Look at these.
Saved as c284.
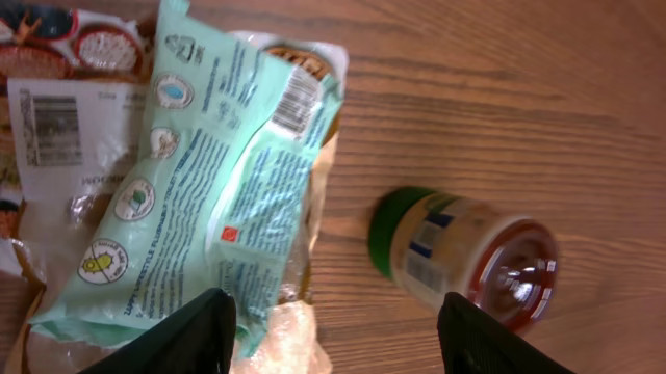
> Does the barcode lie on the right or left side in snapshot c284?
left
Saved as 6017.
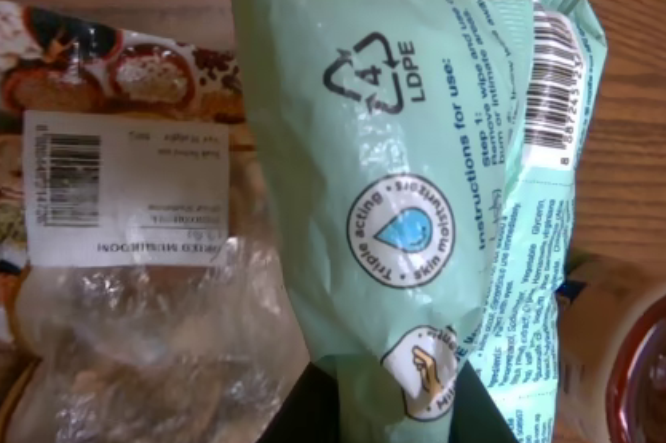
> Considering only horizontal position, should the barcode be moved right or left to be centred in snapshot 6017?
right
